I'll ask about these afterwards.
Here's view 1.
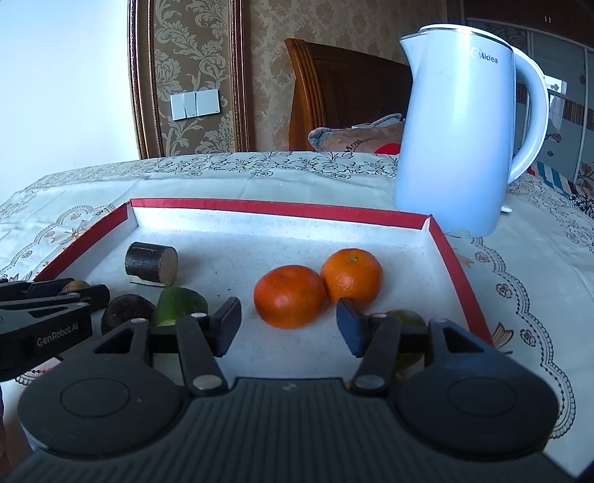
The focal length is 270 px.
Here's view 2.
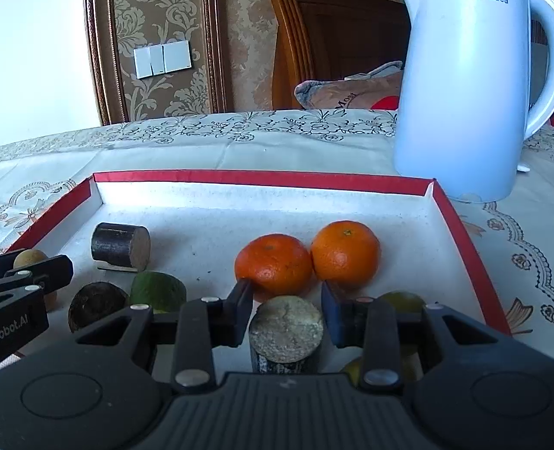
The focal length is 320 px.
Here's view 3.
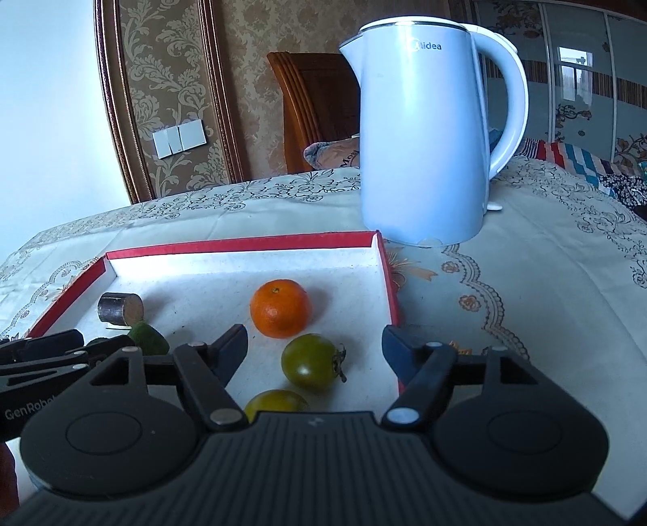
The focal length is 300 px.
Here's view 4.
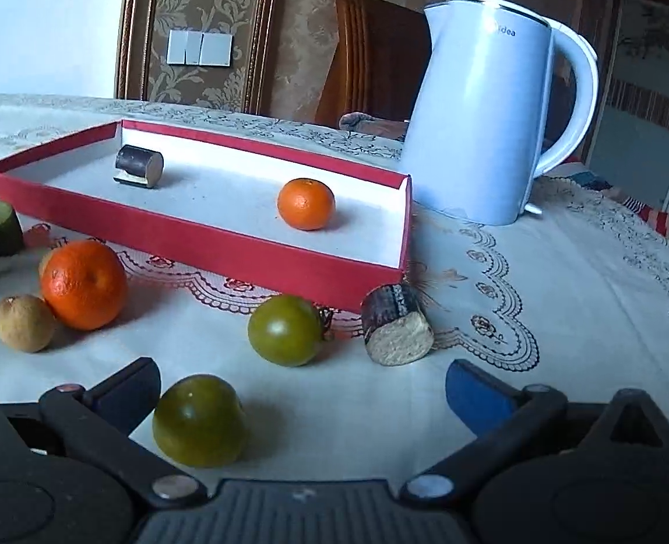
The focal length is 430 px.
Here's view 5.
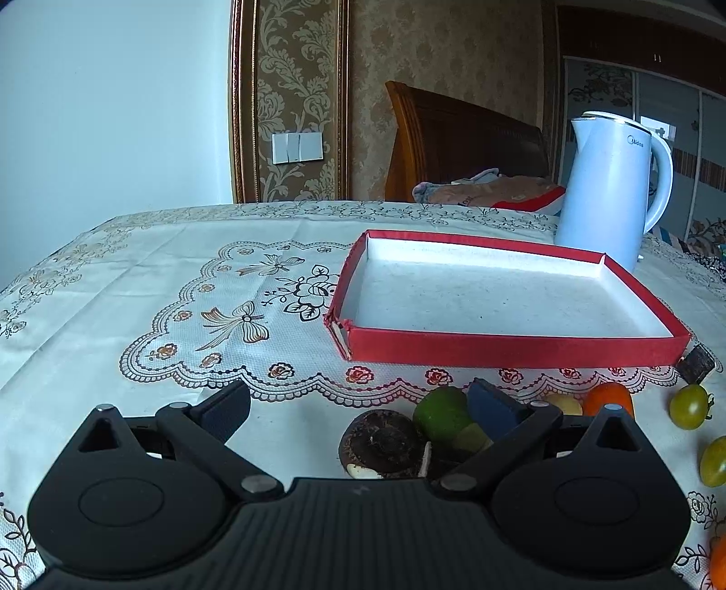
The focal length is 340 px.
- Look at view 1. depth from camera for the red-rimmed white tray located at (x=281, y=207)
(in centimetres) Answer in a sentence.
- From the lens, the red-rimmed white tray located at (x=281, y=207) is about 25.4 cm away.
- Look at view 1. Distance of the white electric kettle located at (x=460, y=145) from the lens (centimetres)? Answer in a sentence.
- The white electric kettle located at (x=460, y=145) is at a depth of 23.7 cm.
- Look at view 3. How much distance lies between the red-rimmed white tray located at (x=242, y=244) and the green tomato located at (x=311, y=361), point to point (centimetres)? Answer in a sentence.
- As the crow flies, the red-rimmed white tray located at (x=242, y=244) to the green tomato located at (x=311, y=361) is 15.7 cm.
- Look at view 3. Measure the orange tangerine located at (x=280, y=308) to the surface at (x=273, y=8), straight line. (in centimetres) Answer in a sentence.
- The surface at (x=273, y=8) lies at a distance from the orange tangerine located at (x=280, y=308) of about 130.0 cm.
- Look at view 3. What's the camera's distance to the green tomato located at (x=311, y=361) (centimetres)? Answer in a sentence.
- Looking through the camera, the green tomato located at (x=311, y=361) is about 15.5 cm away.
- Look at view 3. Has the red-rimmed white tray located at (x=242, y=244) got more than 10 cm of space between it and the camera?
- yes
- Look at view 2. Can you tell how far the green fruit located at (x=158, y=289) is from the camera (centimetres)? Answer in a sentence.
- Along the camera's viewing axis, the green fruit located at (x=158, y=289) is 15.9 cm out.
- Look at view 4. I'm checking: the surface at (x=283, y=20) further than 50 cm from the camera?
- yes
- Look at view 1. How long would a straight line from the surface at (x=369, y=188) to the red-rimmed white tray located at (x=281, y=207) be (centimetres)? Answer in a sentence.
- The real-world distance between the surface at (x=369, y=188) and the red-rimmed white tray located at (x=281, y=207) is approximately 17.2 cm.
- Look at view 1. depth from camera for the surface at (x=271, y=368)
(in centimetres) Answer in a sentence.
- The surface at (x=271, y=368) has a depth from the camera of 14.6 cm.
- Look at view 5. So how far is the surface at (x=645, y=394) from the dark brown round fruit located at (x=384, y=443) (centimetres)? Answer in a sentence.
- Measured point to point, the surface at (x=645, y=394) and the dark brown round fruit located at (x=384, y=443) are 21.6 cm apart.
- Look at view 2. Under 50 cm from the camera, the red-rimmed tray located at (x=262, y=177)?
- yes
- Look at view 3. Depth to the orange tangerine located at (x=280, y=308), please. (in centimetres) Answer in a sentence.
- The orange tangerine located at (x=280, y=308) has a depth from the camera of 19.4 cm.
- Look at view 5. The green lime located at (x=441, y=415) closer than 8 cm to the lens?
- no
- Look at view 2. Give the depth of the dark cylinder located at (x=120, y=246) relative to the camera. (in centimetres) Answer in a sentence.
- Relative to the camera, the dark cylinder located at (x=120, y=246) sits at a depth of 19.6 cm.
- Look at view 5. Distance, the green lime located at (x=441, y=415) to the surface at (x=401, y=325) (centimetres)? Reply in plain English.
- Straight-line distance, the green lime located at (x=441, y=415) to the surface at (x=401, y=325): 12.0 cm.
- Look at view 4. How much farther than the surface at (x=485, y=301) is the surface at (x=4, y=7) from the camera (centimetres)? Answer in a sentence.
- Measured from the camera, the surface at (x=4, y=7) sits behind the surface at (x=485, y=301) by 38.7 cm.
